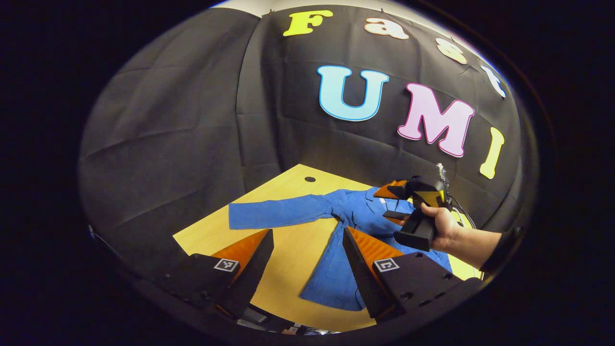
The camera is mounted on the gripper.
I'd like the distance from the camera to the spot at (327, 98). 65.6 centimetres
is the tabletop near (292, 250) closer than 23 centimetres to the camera Nope
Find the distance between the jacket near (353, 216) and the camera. 50.0 centimetres
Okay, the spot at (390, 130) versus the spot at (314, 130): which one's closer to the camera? The spot at (390, 130)
